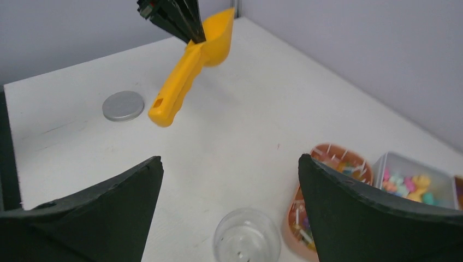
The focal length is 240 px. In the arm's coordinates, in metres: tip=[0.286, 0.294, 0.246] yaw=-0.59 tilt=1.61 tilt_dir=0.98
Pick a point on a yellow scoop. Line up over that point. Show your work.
Yellow scoop: at (206, 54)
Where the gripper would land: (226, 258)
Error right in the picture ≈ -0.030 m
Error up in the picture ≈ 0.187 m
Picture right, in the arm's axes = (cos(yaw), sin(yaw)) = (cos(-0.59), sin(-0.59)) = (0.831, -0.556)
Picture up, in the arm's axes = (-sin(yaw), cos(yaw)) = (0.556, 0.831)
Move = error right * picture right + error up * picture up = -0.030 * (0.831, -0.556) + 0.187 * (0.556, 0.831) = (0.079, 0.172) m
Target = tip + move = (0.286, 0.294) + (0.079, 0.172) = (0.365, 0.466) m
Length of the move = sqrt(0.079^2 + 0.172^2) = 0.189 m
Lined up to begin with (within 0.02 m)? 0.189 >= 0.02, so no
